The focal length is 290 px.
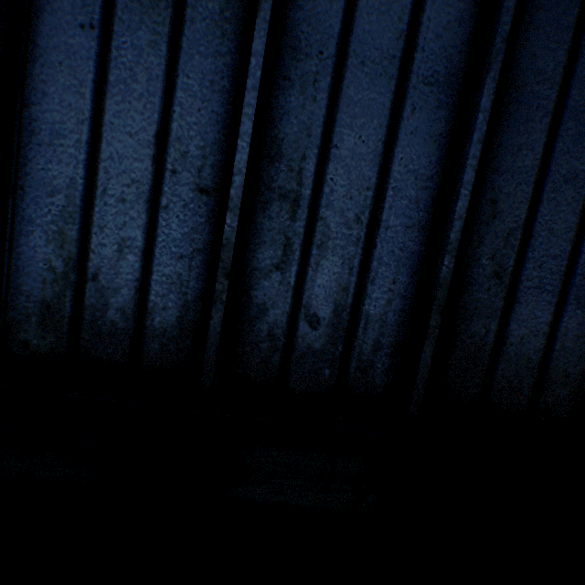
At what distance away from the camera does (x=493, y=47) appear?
1.79m

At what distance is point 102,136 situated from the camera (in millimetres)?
1791

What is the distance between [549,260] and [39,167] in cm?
345

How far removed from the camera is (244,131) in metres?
1.74

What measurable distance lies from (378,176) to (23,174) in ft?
7.29

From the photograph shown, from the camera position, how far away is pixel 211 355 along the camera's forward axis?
188 cm

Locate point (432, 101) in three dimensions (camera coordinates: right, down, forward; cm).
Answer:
(92, -125, 191)

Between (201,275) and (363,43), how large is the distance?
70.7 inches

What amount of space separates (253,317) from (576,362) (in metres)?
2.45

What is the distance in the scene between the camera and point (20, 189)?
1791 millimetres

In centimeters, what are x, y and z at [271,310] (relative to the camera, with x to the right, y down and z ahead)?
(-15, 12, 200)

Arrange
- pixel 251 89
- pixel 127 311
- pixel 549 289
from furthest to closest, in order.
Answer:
pixel 549 289 → pixel 127 311 → pixel 251 89

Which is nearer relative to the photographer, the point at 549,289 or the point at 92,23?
the point at 92,23

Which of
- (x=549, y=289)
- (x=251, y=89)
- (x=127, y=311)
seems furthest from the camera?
(x=549, y=289)

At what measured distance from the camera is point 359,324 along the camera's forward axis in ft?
6.74

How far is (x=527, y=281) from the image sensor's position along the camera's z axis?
2.11m

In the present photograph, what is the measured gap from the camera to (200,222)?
189 centimetres

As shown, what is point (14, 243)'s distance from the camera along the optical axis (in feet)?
5.98

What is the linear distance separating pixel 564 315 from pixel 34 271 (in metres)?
3.68

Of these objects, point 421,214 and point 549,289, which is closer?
point 421,214

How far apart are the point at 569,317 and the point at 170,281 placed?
2.88m

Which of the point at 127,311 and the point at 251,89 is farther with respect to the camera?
the point at 127,311

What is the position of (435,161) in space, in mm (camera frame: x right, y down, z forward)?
(959, -879, 1961)
